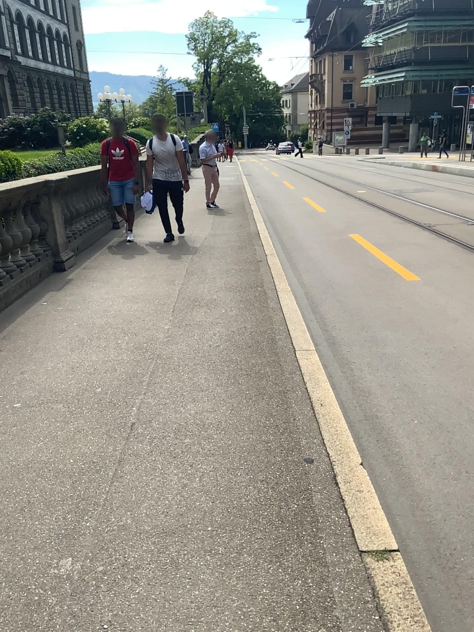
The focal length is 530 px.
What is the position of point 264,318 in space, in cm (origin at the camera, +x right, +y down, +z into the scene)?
(24, 8, 448)

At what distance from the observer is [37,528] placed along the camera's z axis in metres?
2.05

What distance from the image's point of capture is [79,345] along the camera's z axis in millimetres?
3855

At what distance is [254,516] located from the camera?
211cm

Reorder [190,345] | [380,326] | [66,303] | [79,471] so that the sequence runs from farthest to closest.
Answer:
[66,303] > [380,326] > [190,345] > [79,471]

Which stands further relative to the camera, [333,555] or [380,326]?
[380,326]

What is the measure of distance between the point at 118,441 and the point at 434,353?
7.84ft

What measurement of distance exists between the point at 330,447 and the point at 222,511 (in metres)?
0.69

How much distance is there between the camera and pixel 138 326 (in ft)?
13.9

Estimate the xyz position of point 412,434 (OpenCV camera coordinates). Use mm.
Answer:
(947, 674, 2820)

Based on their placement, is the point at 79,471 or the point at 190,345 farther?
the point at 190,345

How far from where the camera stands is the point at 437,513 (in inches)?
87.9

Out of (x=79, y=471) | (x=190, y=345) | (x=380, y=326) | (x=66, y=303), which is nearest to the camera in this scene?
(x=79, y=471)

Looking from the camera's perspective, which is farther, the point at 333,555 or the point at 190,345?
the point at 190,345

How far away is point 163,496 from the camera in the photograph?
2.23 meters

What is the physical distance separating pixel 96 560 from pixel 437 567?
1255 mm

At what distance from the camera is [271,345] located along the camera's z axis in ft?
12.7

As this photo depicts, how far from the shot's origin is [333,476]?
2.35 m

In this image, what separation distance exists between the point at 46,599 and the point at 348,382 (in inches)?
89.3

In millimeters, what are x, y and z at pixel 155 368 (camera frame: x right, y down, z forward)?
(-533, 390, 3479)

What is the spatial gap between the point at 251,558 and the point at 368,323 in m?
2.91

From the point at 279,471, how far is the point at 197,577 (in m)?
0.69

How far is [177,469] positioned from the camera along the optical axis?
2.42 m
